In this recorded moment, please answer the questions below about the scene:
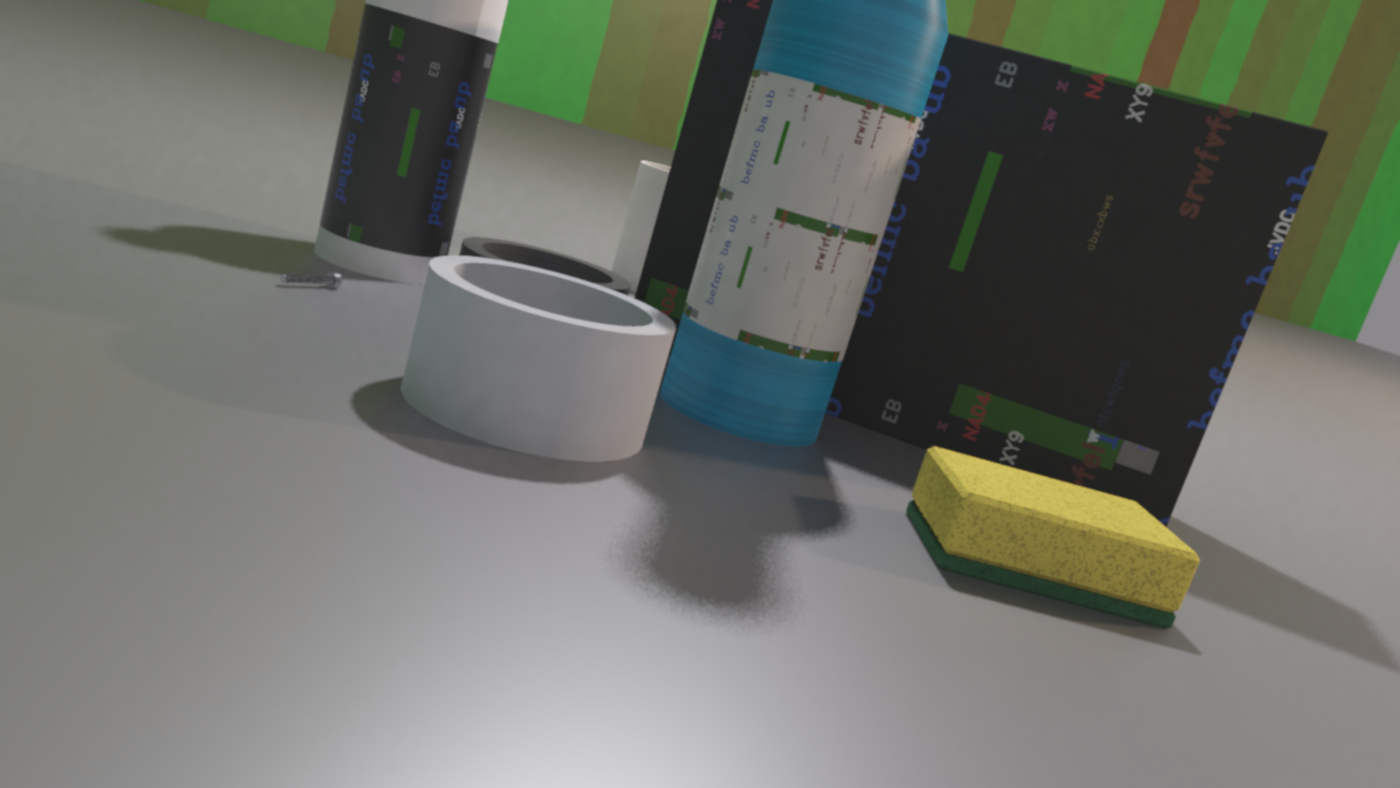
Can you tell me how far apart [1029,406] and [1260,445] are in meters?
0.489

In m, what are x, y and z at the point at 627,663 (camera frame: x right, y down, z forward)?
(-0.017, 0.063, 0.265)

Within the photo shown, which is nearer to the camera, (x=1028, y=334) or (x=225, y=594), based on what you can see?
(x=225, y=594)

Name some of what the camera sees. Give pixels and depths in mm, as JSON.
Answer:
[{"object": "sponge", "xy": [1049, 538], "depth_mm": 392}]

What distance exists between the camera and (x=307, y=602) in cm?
25.0

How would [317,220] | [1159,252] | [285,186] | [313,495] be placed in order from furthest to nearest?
[285,186], [317,220], [1159,252], [313,495]

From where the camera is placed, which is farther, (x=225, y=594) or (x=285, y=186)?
(x=285, y=186)

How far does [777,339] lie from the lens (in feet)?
1.569

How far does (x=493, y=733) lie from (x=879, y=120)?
31.9 centimetres

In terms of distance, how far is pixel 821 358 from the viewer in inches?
19.26

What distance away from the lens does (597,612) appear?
0.286 meters

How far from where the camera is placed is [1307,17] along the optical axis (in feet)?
14.476

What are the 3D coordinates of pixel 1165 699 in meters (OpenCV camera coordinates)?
(0.140, 0.092, 0.339)

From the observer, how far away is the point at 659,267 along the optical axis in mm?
598

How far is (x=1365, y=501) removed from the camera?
806mm

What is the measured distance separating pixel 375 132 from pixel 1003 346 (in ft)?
1.084

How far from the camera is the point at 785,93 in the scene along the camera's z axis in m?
0.462

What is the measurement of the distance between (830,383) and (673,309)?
0.414ft
